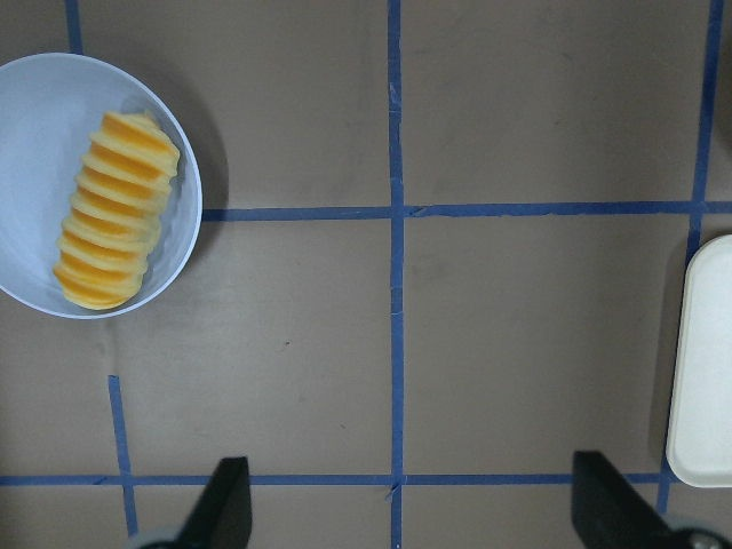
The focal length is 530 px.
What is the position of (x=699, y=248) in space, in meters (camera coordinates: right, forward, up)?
(0.266, 0.426, 0.021)

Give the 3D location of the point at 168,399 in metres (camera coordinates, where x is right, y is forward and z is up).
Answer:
(-0.174, 0.464, -0.109)

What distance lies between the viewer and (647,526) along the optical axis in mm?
110

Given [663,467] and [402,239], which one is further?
[663,467]

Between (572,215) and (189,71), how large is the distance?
0.32m

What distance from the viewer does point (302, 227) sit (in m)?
0.43

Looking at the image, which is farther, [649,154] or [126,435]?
[126,435]

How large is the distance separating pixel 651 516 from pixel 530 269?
1.097 feet

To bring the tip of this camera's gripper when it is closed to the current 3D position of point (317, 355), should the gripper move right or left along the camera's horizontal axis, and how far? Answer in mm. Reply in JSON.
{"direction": "left", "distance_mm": 55}

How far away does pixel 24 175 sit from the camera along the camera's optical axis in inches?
16.80

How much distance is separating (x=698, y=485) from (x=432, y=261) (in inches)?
12.11

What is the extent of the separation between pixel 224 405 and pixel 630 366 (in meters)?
0.35

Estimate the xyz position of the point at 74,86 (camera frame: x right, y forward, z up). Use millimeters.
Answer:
(-224, 404, 144)

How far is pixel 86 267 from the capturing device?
0.40 meters

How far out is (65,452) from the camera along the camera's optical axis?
0.48 meters

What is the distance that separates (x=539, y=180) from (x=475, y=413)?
0.668 ft

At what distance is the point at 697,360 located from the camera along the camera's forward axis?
44.5 cm

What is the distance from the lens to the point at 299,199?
0.43 meters

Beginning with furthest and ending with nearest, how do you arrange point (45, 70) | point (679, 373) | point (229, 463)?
point (679, 373)
point (45, 70)
point (229, 463)

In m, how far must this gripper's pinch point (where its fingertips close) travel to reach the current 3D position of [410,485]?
0.34

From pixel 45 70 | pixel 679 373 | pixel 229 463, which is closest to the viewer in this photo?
pixel 229 463

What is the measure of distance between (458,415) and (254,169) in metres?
0.27

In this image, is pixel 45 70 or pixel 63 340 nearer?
pixel 45 70

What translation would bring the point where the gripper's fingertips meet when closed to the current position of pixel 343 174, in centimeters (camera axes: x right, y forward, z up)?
(-3.1, 26.1, 13.7)

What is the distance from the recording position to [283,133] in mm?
416

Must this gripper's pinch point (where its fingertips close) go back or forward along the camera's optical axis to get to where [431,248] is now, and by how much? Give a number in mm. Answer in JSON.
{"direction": "forward", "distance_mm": 271}

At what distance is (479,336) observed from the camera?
44.6cm
